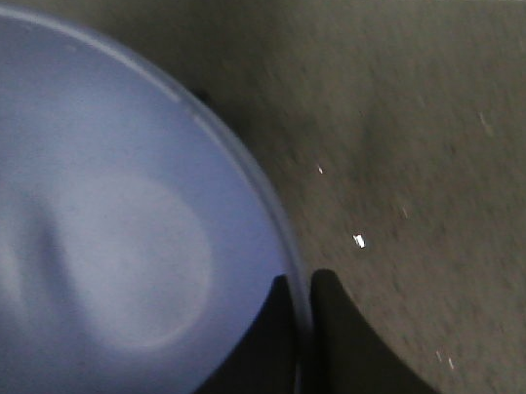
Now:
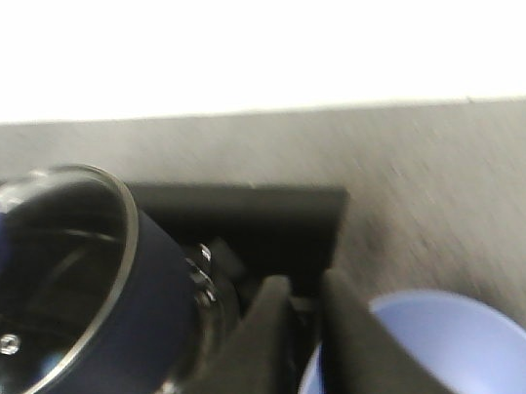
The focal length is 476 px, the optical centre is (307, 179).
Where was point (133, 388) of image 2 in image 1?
out of view
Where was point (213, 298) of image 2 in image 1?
hidden
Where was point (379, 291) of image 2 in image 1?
hidden
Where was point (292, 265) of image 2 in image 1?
hidden
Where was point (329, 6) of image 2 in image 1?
out of view
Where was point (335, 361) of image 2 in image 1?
on the gripper
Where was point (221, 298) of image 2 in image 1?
hidden
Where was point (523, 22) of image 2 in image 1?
out of view
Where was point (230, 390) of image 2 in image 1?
on the gripper
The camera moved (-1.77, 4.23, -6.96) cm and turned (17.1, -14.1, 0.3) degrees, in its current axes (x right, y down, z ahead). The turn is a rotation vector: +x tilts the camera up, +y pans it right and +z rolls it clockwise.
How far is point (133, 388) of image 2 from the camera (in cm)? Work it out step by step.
In image 1: out of view, so can't triangulate
Depth ≈ 30.3 cm
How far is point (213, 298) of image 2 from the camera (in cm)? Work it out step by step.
In image 1: hidden, so can't triangulate
Depth ≈ 41.3 cm
